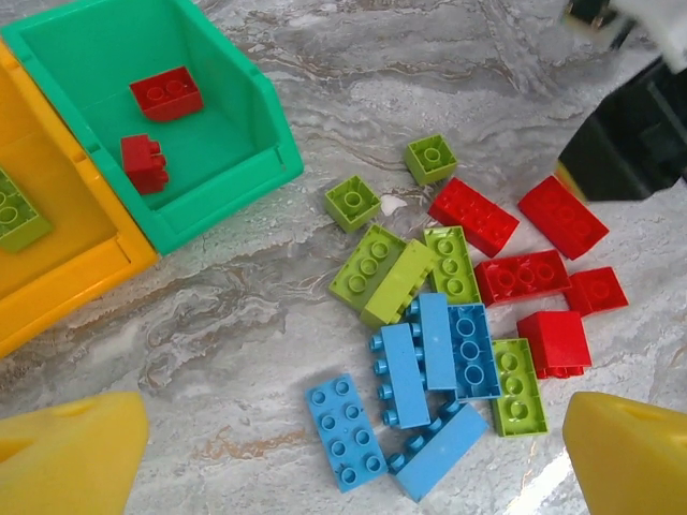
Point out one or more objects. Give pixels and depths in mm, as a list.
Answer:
- green bin [231, 177]: 291 mm

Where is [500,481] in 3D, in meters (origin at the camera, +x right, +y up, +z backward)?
(0.100, -0.147, -0.275)

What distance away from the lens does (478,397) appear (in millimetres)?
270

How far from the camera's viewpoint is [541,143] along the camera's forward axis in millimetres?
387

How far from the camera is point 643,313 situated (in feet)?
1.08

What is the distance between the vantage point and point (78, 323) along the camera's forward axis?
0.29 m

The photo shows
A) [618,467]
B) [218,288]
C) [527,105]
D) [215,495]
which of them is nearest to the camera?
[618,467]

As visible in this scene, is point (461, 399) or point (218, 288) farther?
point (218, 288)

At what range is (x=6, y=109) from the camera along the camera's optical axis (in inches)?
12.01

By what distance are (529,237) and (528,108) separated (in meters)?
0.14

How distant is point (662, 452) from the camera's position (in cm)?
6.5

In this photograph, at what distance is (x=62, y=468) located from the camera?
0.225 feet

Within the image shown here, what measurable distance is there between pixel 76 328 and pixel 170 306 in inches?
2.46

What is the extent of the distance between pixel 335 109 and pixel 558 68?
9.45 inches

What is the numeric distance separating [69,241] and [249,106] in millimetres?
165

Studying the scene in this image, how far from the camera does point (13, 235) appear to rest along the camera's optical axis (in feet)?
0.92

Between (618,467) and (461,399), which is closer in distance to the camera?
(618,467)

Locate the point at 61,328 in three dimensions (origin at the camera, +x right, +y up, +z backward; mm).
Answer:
(-196, -48, -284)
